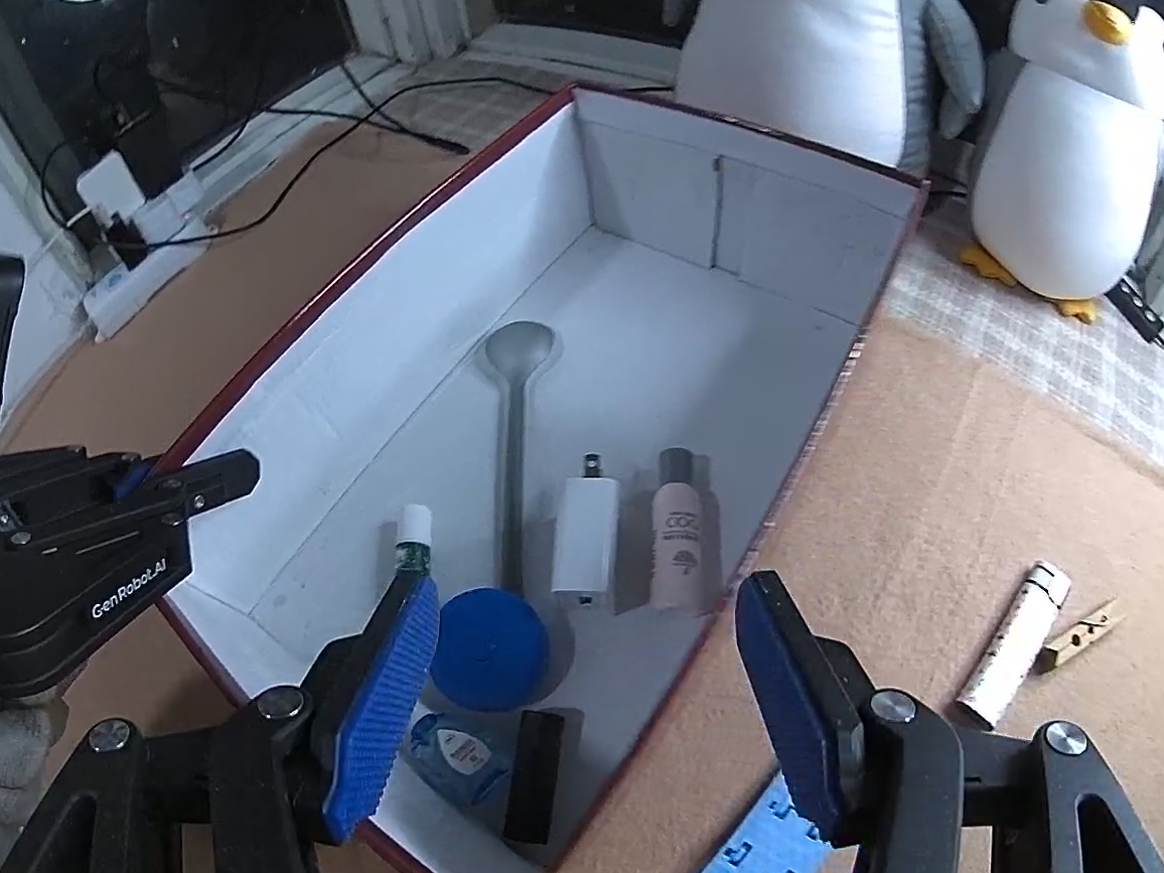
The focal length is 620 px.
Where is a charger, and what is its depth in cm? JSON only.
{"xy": [584, 544], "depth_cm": 22.8}
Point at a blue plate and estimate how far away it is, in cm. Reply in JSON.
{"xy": [769, 855], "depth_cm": 18.0}
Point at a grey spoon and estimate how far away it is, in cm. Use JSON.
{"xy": [519, 427], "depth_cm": 30.0}
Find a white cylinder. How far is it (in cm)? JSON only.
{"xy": [1012, 644], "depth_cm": 20.5}
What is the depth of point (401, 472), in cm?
29.2
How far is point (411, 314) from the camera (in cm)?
27.8
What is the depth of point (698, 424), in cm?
29.2
